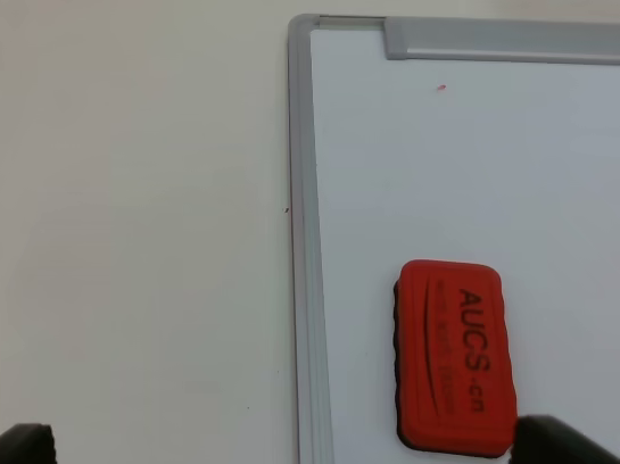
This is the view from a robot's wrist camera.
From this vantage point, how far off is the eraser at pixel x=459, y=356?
That's 37 cm.
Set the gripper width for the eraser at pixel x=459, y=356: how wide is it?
I'd say 6 cm.
